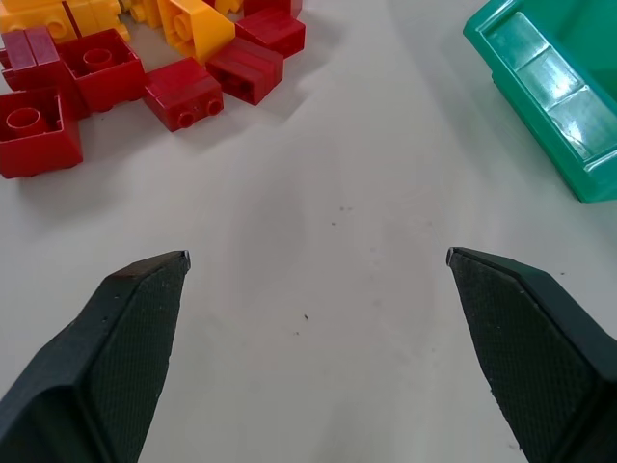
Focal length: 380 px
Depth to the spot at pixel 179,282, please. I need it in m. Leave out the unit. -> 0.099
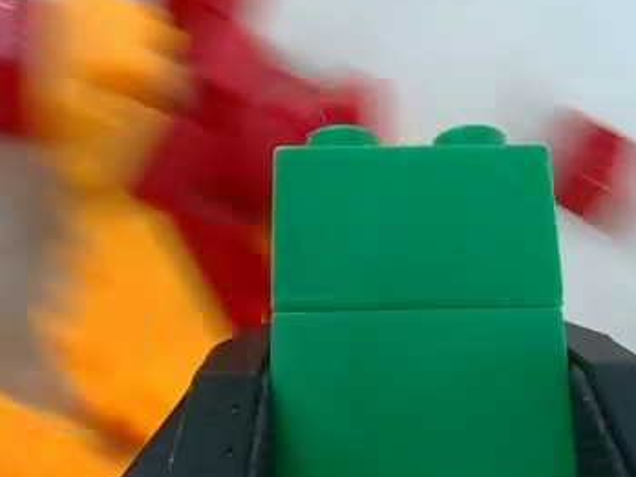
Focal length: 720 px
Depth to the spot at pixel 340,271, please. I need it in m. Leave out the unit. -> 0.083
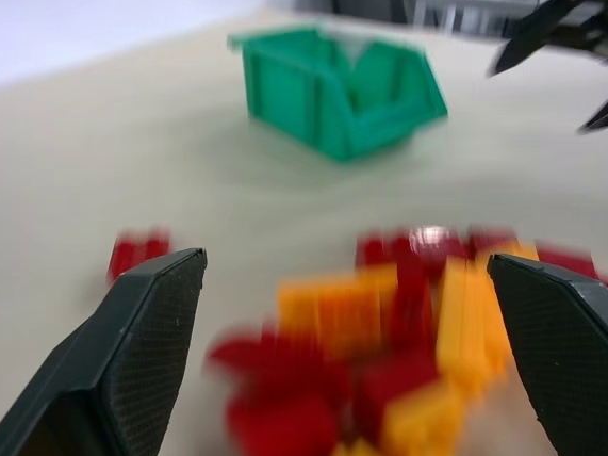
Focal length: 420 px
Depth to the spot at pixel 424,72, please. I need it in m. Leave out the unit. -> 0.370
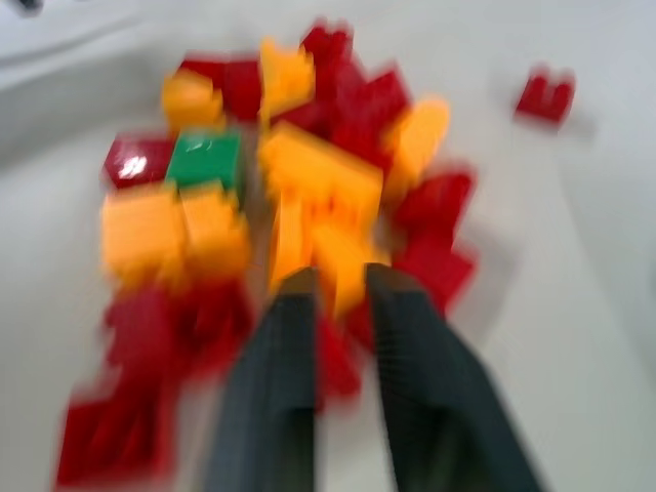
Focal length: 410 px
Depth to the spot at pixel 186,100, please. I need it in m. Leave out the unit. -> 0.217
